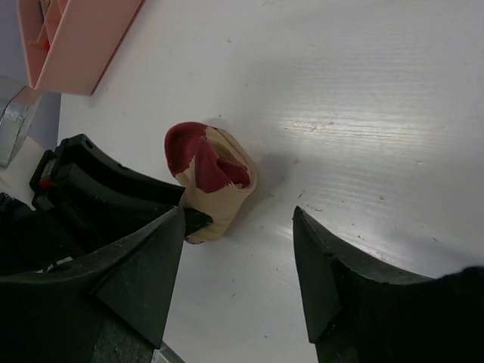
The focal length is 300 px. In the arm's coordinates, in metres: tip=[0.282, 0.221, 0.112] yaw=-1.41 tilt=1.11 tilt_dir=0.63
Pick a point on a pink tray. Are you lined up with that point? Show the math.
Pink tray: pixel (71, 44)
Where the gripper would land if it went straight down: (332, 209)
Gap right in the picture: about -0.353 m
Gap up in the picture: about 0.220 m
Picture right, in the arm's axes = (cos(yaw), sin(yaw)) = (cos(-1.41), sin(-1.41)) = (0.160, -0.987)
Picture up, in the arm's axes = (-sin(yaw), cos(yaw)) = (0.987, 0.160)
Move = gap right * picture right + gap up * picture up = -0.353 * (0.160, -0.987) + 0.220 * (0.987, 0.160) = (0.161, 0.384) m
Target = tip + move = (0.282, 0.221) + (0.161, 0.384) = (0.443, 0.605) m
Length of the move = sqrt(0.161^2 + 0.384^2) = 0.416 m
Lined up (within 0.02 m)? 0.416 >= 0.02, so no
